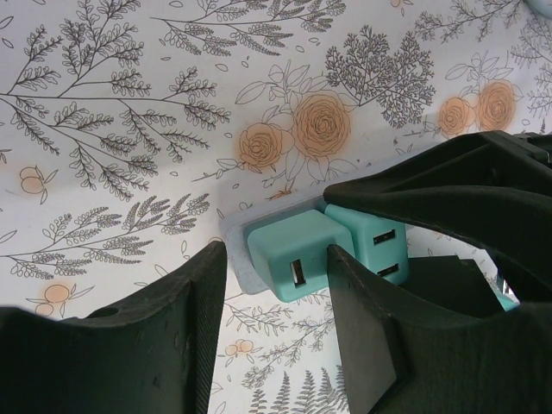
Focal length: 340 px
Operator: Is the point at 303,198 at a shallower depth than the floral table cover at 130,129? True or false?
Robot: false
Operator: When you look at this picture and think about how far things are from the camera, which would you say is nearer, the single-port plug at 285,246 or the point at 313,109? Answer in a sentence.
Robot: Out of the single-port plug at 285,246 and the point at 313,109, closest to the camera is the single-port plug at 285,246.
Operator: depth from camera for the point at 34,235
Answer in a sentence.
Robot: The z-distance from the camera to the point at 34,235 is 0.174 meters.
Operator: The point at 77,14 or the point at 453,134, which one's closer? Answer in a sentence.
Robot: Between the point at 453,134 and the point at 77,14, the one closer to the camera is the point at 77,14.
Operator: In the actual world, the floral table cover at 130,129 is how far from the single-port plug at 285,246? Answer in a sentence.
Robot: The floral table cover at 130,129 and the single-port plug at 285,246 are 0.105 meters apart.
